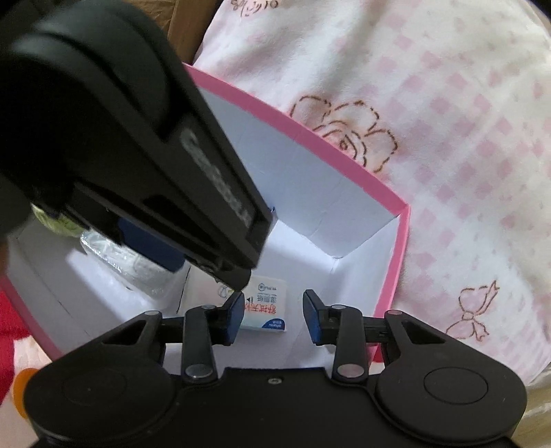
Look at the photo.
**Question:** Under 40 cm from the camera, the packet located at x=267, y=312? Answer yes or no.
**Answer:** yes

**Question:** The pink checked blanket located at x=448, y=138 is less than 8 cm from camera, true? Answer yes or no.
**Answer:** no

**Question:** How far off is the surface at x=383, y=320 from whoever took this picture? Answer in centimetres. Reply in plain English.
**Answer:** The distance from the camera to the surface at x=383, y=320 is 9.0 cm.

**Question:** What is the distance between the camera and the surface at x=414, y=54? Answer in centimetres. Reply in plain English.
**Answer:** The surface at x=414, y=54 is at a depth of 13.8 cm.

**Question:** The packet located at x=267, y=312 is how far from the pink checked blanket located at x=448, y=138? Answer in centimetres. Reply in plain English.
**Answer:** Straight-line distance, the pink checked blanket located at x=448, y=138 to the packet located at x=267, y=312: 20.2 cm.

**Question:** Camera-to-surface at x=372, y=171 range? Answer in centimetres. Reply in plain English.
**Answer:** Relative to the camera, the surface at x=372, y=171 sits at a depth of 19.5 cm.

